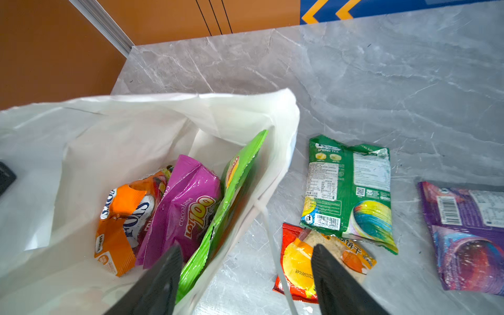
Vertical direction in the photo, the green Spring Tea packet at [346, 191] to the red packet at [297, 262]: down.
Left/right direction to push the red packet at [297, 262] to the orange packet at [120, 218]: left.
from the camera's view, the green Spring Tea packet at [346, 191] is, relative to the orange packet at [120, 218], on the right.
